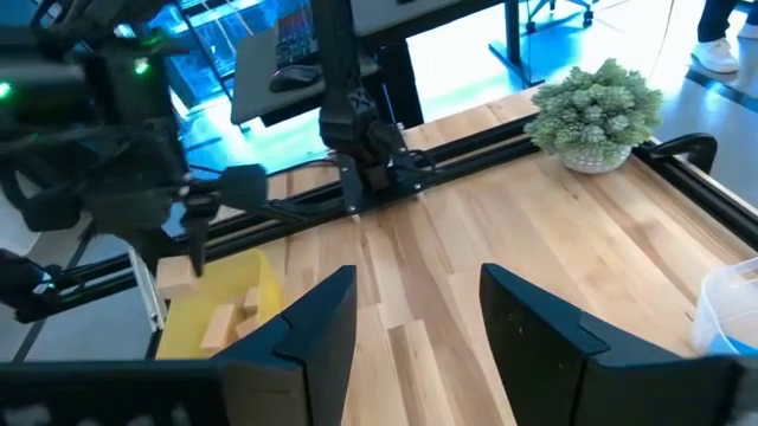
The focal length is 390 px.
Q: Quick one: fingertip distance to the plain light wood cube near (174, 277)? No need to be exact. Spell it out.
A: thirteen inches
